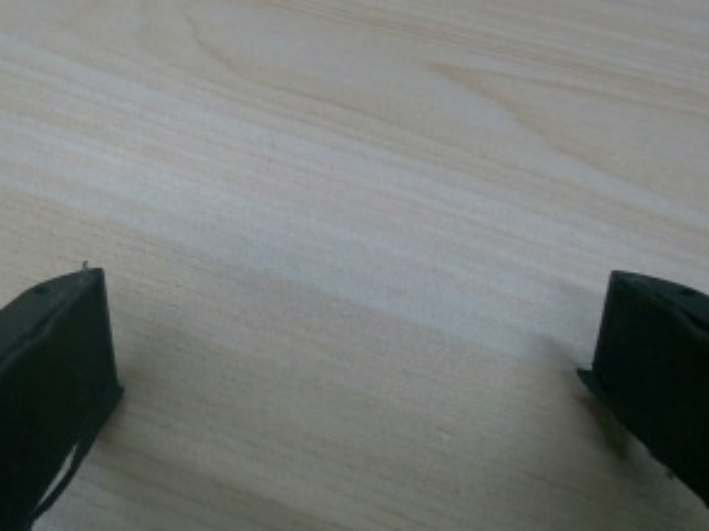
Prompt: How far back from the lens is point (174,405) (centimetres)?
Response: 9.5 centimetres

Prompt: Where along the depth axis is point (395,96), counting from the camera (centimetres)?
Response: 13.2 centimetres

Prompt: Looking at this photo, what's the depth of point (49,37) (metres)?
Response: 0.133 metres

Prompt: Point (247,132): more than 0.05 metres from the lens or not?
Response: yes

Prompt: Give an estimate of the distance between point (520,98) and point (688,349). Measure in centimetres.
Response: 8.0 centimetres

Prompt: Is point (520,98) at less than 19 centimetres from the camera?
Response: yes

